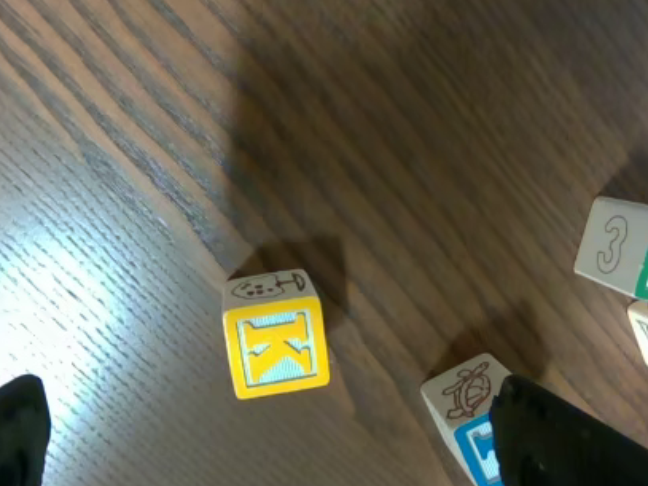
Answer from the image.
Q1. Which side of the frame must the blue-faced cube located at (473, 424) be shifted toward so it is in line with the gripper?
A1. left

Q2. Compared with the blue-faced cube located at (473, 424), which side is the loose yellow cube located at (276, 352) on in the image, left or right?
A2. left

